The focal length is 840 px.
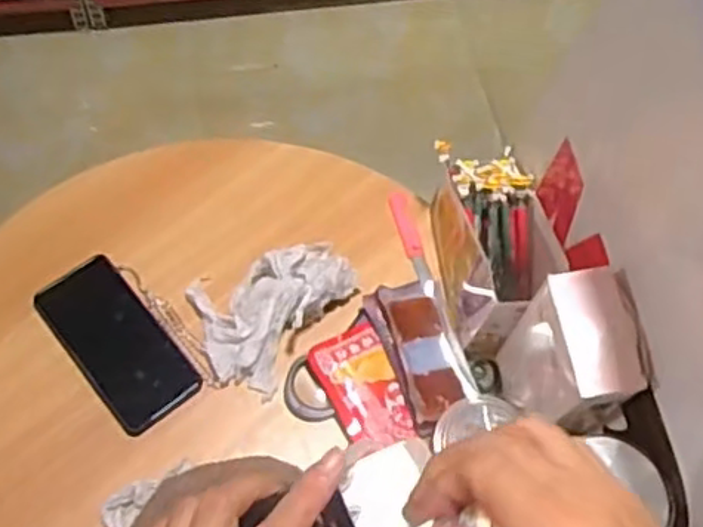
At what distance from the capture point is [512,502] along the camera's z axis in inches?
12.17

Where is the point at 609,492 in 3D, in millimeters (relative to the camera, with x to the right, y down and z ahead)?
(98, 87, 323)

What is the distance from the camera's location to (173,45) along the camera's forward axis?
5.688 feet

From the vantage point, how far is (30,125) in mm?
1652

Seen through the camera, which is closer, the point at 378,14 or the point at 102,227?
the point at 102,227

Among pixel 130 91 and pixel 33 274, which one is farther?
pixel 130 91

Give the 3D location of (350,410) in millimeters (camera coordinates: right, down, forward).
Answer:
(-1, 127, 729)

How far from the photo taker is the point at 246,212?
2.719ft

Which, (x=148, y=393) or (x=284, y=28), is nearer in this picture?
(x=148, y=393)

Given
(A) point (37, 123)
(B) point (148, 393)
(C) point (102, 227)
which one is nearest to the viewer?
(B) point (148, 393)

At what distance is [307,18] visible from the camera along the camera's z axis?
6.017 feet

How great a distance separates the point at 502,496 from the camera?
1.023ft

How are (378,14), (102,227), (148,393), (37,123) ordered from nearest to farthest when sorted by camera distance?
1. (148,393)
2. (102,227)
3. (37,123)
4. (378,14)

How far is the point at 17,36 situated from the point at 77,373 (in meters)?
1.166

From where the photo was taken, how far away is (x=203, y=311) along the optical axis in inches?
29.83

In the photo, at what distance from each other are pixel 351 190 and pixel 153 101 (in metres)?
1.022

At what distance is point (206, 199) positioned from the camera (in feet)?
2.756

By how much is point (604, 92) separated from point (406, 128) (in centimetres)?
76.8

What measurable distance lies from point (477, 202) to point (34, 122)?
1190 millimetres

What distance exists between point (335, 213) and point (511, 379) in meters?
0.234

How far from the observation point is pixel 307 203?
0.834 m

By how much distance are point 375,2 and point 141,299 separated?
130.6cm

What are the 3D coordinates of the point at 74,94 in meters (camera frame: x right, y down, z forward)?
(-0.558, -0.342, 1.684)
